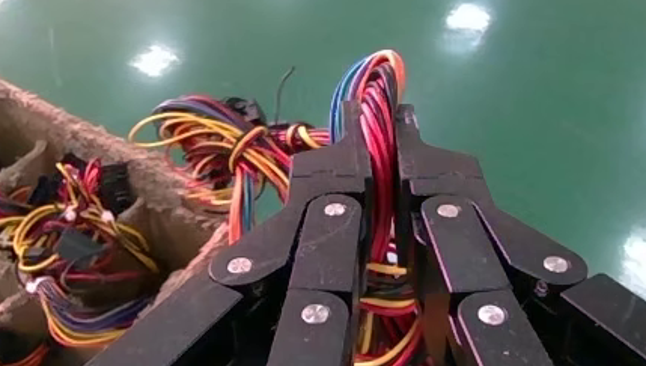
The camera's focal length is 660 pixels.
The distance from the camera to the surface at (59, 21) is 2.2 meters.
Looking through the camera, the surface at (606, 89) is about 2.2 meters away.
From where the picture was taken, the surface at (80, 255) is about 0.4 meters away.
